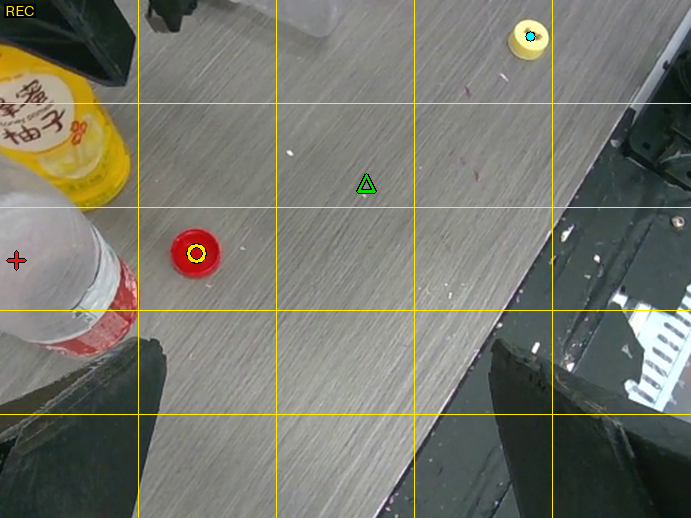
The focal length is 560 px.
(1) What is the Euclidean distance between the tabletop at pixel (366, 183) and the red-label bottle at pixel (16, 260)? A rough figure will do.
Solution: 10 in
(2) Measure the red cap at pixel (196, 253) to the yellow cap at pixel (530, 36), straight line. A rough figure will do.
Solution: 12 in
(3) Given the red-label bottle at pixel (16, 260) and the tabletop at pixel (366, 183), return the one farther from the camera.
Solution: the tabletop
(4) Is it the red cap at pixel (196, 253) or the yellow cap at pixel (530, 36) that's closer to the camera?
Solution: the red cap
